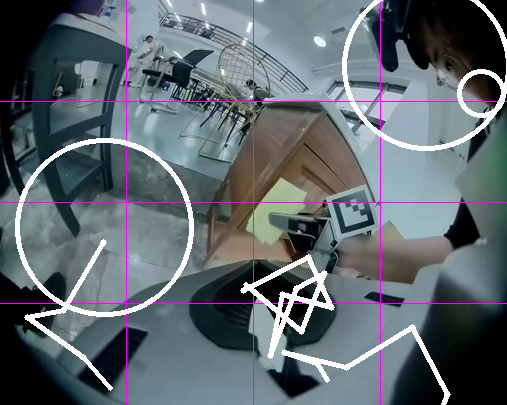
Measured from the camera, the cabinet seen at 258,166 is 31.7 centimetres away.
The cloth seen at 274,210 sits 25.0 centimetres from the camera.
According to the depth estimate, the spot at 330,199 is 15.7 centimetres from the camera.
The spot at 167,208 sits 64.6 centimetres from the camera.
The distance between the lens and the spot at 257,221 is 26.7 centimetres.
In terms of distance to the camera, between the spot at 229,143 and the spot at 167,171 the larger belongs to the spot at 229,143.
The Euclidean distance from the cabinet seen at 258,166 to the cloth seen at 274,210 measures 13.8 centimetres.
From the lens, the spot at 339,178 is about 29.5 centimetres away.
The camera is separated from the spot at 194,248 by 58.2 centimetres.
